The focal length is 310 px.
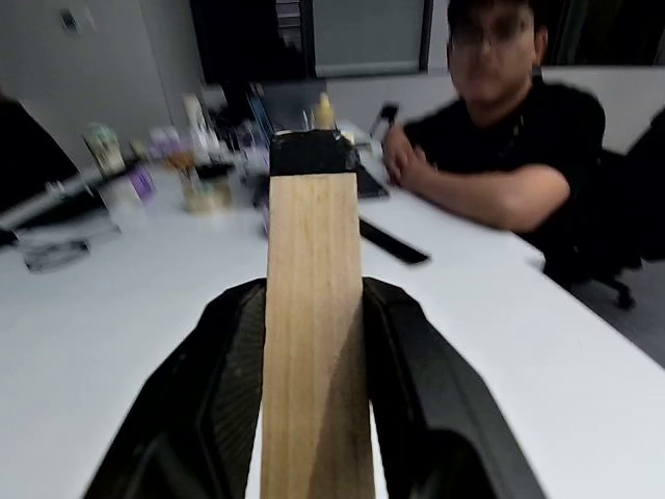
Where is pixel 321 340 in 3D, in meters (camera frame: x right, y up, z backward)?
(-0.001, -0.020, -0.088)

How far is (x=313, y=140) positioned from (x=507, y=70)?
0.710 meters

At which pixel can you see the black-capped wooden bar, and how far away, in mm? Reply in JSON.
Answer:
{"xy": [313, 230], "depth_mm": 100}

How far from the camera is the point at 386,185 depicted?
2.684 ft

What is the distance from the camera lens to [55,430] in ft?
0.927

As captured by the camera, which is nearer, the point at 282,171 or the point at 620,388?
the point at 282,171

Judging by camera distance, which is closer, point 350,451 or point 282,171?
point 350,451

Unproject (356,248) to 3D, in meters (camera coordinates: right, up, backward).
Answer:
(0.010, 0.006, -0.097)

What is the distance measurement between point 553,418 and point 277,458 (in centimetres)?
29.3

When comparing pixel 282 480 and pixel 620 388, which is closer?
pixel 282 480

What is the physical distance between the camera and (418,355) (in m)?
0.061

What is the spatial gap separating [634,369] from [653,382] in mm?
17

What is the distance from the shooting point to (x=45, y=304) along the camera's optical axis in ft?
1.505

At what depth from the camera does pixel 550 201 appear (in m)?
0.542

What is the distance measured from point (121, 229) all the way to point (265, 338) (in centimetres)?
74.4

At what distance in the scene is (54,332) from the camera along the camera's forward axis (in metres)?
0.400

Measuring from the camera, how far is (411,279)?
1.531 ft

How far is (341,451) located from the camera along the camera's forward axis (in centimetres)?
8.0
